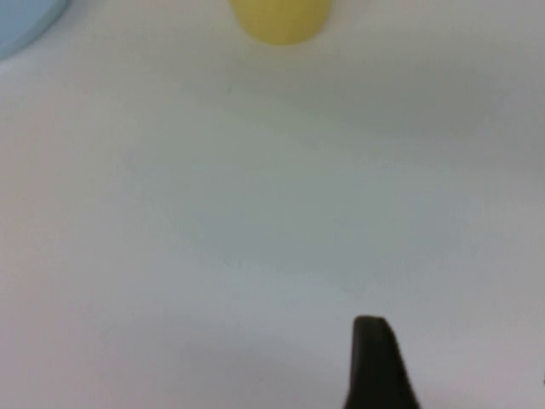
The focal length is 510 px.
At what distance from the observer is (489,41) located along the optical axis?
30.1 centimetres

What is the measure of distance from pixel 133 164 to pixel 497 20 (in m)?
0.229

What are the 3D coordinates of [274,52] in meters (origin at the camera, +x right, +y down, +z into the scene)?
(0.005, -0.094, 0.308)

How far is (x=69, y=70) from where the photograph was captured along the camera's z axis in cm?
31.4

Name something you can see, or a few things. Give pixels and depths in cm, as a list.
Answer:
- cup (279, 18): 27.7 cm
- plate (25, 16): 32.0 cm

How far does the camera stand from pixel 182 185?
0.300 meters

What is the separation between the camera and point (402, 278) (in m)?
0.283

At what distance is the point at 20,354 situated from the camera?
29.0 centimetres

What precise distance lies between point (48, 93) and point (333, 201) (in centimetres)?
18.2

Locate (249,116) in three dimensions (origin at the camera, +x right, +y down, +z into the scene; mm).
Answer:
(-9, -56, 304)

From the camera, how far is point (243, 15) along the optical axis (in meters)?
0.289

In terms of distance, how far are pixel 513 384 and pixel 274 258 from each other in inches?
5.52

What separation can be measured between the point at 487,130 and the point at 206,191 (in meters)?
0.163

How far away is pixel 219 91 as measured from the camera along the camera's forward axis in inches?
12.09

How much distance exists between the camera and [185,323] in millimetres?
287
